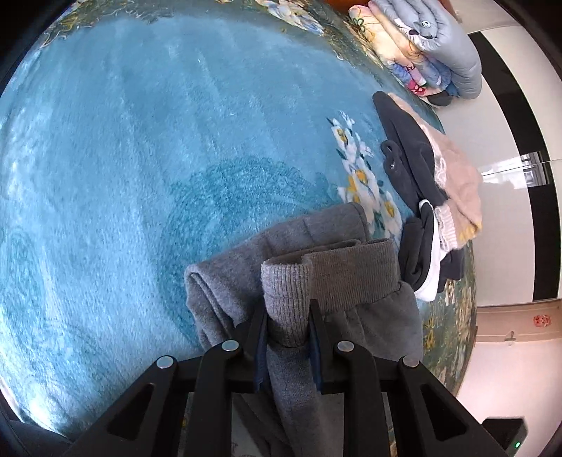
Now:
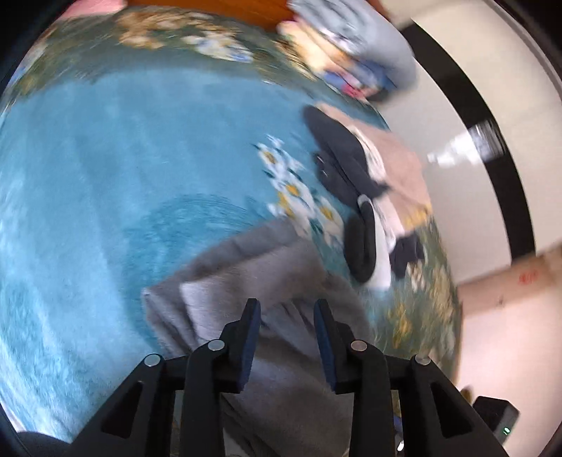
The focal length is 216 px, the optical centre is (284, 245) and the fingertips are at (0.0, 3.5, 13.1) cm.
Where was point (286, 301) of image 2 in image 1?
[351, 305]
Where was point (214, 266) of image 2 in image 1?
[282, 250]
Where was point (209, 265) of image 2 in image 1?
[277, 246]
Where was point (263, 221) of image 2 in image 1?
[332, 204]
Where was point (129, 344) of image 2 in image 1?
[155, 329]
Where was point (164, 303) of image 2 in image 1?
[220, 288]
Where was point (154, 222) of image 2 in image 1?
[209, 181]
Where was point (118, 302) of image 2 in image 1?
[149, 275]
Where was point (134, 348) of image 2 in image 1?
[161, 335]
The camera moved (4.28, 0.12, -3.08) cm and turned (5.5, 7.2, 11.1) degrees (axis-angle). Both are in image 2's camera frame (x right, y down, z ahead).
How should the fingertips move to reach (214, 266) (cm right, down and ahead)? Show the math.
In image 1: (282, 250)
Lens distortion: too large to triangulate
Estimated depth ≈ 19.1 cm
Right of the camera ≈ -6.5 cm
Down from the camera ≈ 2.0 cm
Offset = (right, down, depth) − fingertips = (-6.5, 2.0, 19.1) − (0.0, 3.5, 13.1) = (-6.5, -1.5, 6.0) cm
Between the fingers? no
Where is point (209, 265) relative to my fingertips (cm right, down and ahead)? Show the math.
In image 1: (277, 246)
Lens distortion: too large to triangulate
Estimated depth ≈ 19.1 cm
Right of the camera ≈ -7.0 cm
Down from the camera ≈ 1.9 cm
Offset = (right, down, depth) − fingertips = (-7.0, 1.9, 19.1) − (0.0, 3.5, 13.1) = (-7.0, -1.6, 6.0) cm
Between the fingers? no
